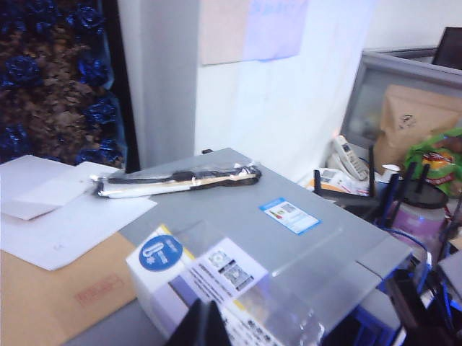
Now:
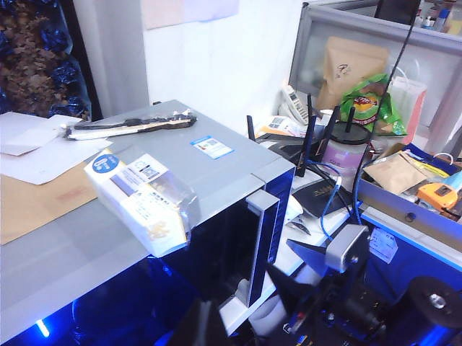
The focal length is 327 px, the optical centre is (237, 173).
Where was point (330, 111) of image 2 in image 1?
[395, 167]
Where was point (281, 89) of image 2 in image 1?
[332, 139]
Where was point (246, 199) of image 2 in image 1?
[359, 307]
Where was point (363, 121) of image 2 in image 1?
[435, 180]
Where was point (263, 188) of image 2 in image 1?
[380, 287]
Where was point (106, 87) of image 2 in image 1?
[143, 130]
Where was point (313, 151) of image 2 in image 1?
[379, 213]
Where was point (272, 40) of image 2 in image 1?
[329, 85]
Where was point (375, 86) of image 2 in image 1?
[452, 141]
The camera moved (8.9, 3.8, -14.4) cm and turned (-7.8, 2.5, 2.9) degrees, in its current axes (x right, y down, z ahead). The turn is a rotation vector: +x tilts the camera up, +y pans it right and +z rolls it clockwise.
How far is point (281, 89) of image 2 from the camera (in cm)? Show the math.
Same point in image 1: (332, 139)
Lens distortion: small
With the camera's turn undone = (332, 139) rotated by (7.8, -2.5, -2.9) degrees = (316, 89)
Parallax in x = 316 − 281 = 35 px
Pixels from centre = 316 − 237 = 79 px
Depth = (focal length × move right − pixels from centre × move ahead) ÷ parallax = (327 × 8.9 − 79 × (-14.4)) ÷ 35 = (2910.3 − (-1137.6)) ÷ 35 = 4047.9 ÷ 35 = 115.7 cm
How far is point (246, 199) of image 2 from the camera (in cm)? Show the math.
Same point in image 1: (359, 307)
Lens distortion: small
With the camera's turn undone = (359, 307) rotated by (7.8, -2.5, -2.9) degrees = (343, 250)
Parallax in x = 343 − 246 = 97 px
Pixels from centre = 343 − 237 = 106 px
Depth = (focal length × move right − pixels from centre × move ahead) ÷ parallax = (327 × 8.9 − 106 × (-14.4)) ÷ 97 = (2910.3 − (-1526.4)) ÷ 97 = 4436.7 ÷ 97 = 45.7 cm
